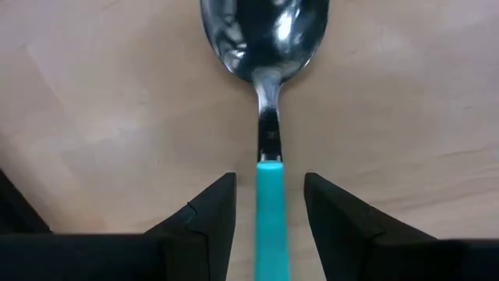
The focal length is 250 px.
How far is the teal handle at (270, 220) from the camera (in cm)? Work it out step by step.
Real size ≈ 1.1 cm
Edge pixels: (256, 220), (285, 220)
Size in the image = 285 - 256 = 29 px
Distance from the camera = focal length · real size / size in the image = 250 · 1.1 / 29 = 9.5 cm
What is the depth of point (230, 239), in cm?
9.0
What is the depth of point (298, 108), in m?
0.087
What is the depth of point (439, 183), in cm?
9.4
